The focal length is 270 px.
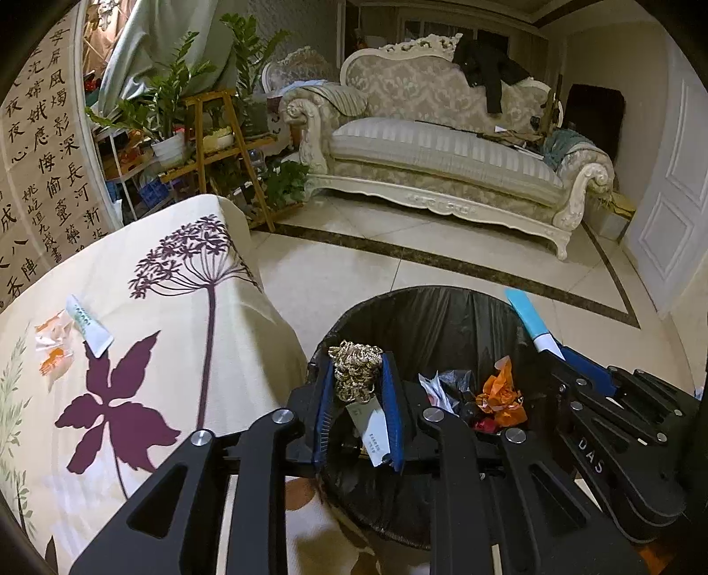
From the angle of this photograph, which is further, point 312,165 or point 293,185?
point 312,165

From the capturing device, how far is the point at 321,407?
8.4cm

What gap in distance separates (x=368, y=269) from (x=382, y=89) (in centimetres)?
136.0

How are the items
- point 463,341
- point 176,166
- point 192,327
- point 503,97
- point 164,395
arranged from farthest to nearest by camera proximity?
point 503,97
point 176,166
point 463,341
point 192,327
point 164,395

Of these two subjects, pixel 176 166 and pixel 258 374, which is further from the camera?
pixel 176 166

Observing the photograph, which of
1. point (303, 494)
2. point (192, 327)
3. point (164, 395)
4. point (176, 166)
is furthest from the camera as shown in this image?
point (176, 166)

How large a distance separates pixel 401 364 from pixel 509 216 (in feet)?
4.29

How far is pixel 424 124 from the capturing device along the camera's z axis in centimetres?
133.8

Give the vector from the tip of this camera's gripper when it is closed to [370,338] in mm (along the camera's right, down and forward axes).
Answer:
(15, 10, 163)

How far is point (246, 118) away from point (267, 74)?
6.261 ft

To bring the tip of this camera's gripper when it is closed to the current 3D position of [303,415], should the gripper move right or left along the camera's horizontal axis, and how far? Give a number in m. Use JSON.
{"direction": "left", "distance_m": 0.017}

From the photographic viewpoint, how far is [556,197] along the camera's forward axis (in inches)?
41.04

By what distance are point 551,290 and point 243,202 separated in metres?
1.60

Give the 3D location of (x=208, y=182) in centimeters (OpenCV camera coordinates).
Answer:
(-66.5, -51.3, 100.3)

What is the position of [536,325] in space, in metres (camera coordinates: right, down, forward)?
(0.129, 0.020, 0.163)

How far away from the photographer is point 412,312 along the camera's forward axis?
30.3 cm

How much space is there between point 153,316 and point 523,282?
1.35m

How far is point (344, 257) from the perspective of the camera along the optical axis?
120.3 cm

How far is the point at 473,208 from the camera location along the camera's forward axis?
1.29 m

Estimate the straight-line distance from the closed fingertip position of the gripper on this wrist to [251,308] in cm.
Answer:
9.5

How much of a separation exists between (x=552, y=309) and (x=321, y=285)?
1045 mm

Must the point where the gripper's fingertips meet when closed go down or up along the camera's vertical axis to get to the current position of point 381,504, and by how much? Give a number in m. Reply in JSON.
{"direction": "down", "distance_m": 0.124}

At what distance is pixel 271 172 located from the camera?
123.9 cm

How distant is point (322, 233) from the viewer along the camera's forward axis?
1.33 metres

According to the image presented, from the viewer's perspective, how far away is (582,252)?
135.7 cm

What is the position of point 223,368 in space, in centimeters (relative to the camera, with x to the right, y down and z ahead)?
(-7.7, 4.1, 14.0)

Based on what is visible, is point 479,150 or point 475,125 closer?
point 479,150
